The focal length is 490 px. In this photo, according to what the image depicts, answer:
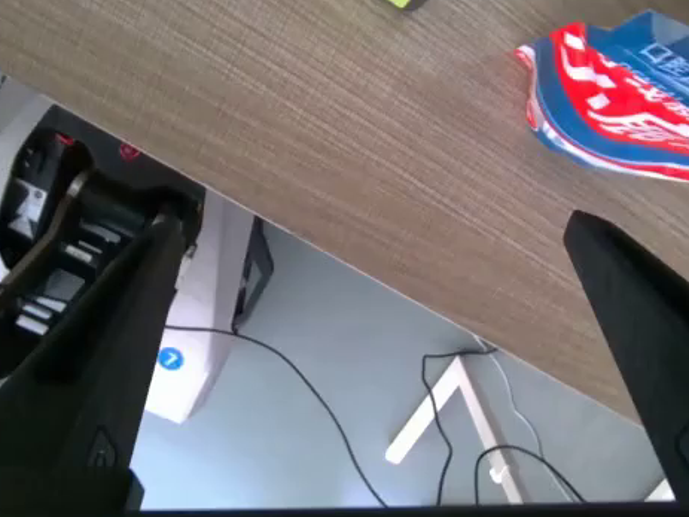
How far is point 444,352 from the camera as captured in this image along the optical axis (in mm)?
1274

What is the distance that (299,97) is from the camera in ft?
0.878

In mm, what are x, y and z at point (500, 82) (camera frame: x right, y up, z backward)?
(86, 97, -268)

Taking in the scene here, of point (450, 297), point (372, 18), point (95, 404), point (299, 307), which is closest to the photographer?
point (95, 404)

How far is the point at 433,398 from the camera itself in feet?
4.270

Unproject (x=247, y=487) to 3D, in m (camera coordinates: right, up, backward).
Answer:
(-0.275, -0.652, -1.367)

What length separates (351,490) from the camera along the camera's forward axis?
139.7 centimetres

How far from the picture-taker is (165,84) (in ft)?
0.862

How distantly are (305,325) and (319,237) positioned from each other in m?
0.928

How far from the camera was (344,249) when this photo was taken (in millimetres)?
300

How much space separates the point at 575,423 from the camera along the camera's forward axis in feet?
4.435

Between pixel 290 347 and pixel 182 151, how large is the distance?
0.994m

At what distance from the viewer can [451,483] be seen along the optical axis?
140.4 cm

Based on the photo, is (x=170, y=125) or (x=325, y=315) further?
(x=325, y=315)

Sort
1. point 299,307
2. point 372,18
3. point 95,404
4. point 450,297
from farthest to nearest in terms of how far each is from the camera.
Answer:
point 299,307 → point 450,297 → point 372,18 → point 95,404

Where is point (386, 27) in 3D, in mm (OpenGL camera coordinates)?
(22, 123, -257)

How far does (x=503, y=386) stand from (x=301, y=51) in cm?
123.1

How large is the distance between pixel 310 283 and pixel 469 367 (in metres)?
0.489

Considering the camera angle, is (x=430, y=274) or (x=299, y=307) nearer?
(x=430, y=274)

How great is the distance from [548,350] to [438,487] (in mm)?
1238

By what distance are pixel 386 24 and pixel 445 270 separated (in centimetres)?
14.8

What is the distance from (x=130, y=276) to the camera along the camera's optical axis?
99 mm
